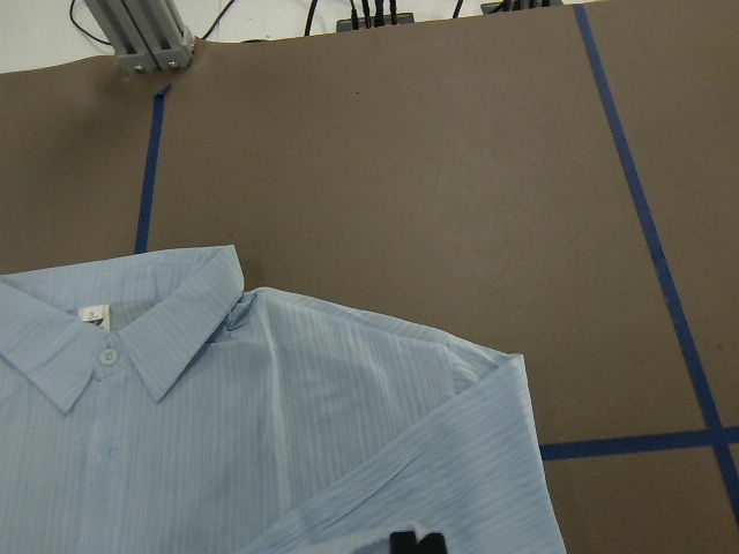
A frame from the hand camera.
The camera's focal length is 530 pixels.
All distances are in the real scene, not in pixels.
How far is pixel x=334, y=126 away from pixel x=82, y=141? Tell me briefly.
Answer:
About 0.230 metres, straight-line.
How far is pixel x=677, y=456 away from pixel x=202, y=455? Tell me briefly.
Answer:
About 0.305 metres, straight-line.
How far is pixel x=76, y=426 away from pixel x=314, y=134? Tell me briefly.
Answer:
About 0.293 metres, straight-line.
How far back from the lens is pixel x=677, y=456? Tell me briefly.
Answer:
Close to 0.335 metres.
the depth at pixel x=314, y=134? Answer in a sentence.
Answer:
I'd say 0.467 metres.
What depth would a depth sensor at the camera report for pixel x=76, y=426? Answer in a sentence.
Answer:
It's roughly 0.371 metres from the lens.
